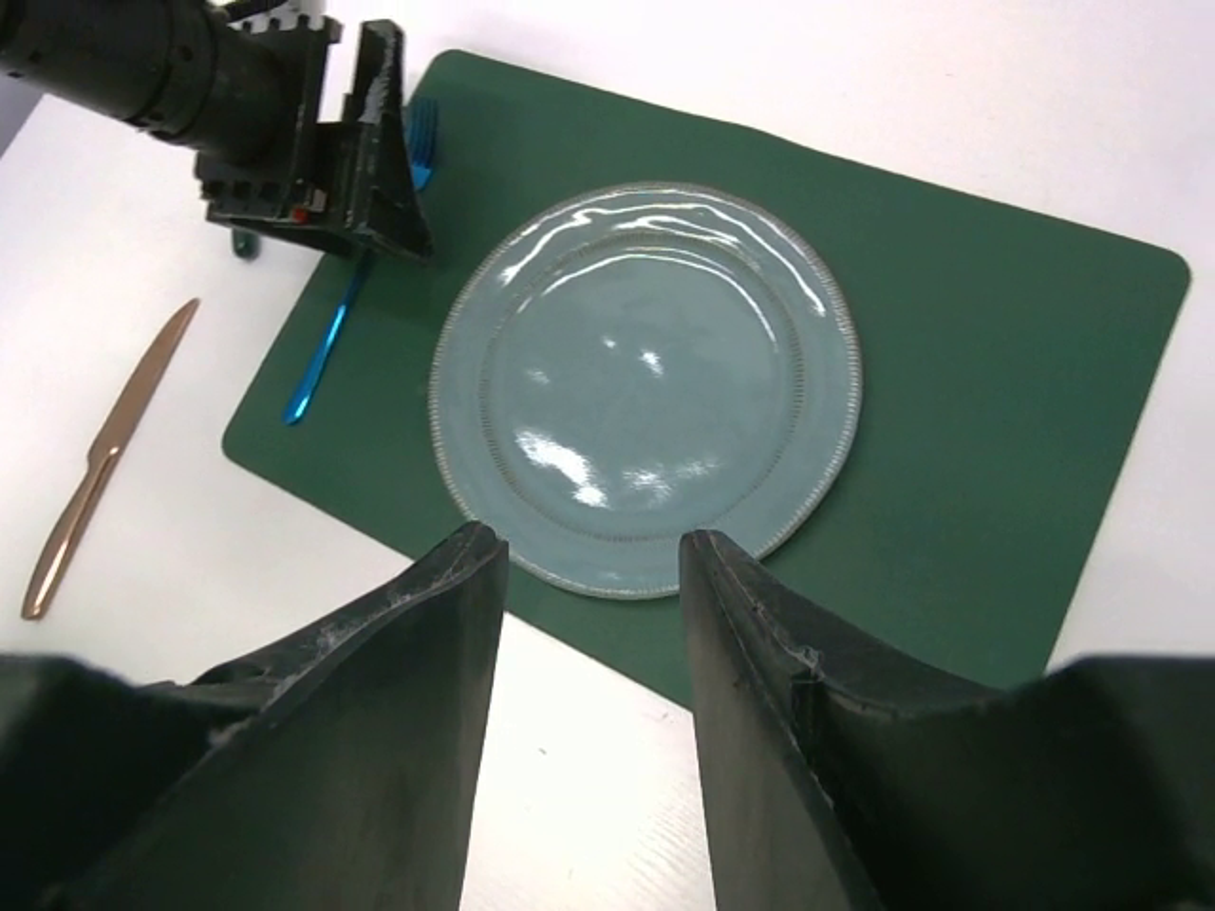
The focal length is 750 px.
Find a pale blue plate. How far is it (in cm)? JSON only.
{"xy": [648, 374], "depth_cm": 39.1}
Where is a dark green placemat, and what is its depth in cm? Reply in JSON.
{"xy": [1014, 327], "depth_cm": 36.7}
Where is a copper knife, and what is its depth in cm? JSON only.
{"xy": [120, 426], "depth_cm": 46.7}
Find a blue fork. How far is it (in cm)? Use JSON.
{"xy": [424, 112], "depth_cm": 46.7}
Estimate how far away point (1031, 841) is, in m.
0.037
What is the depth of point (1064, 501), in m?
0.343
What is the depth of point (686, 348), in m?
0.391
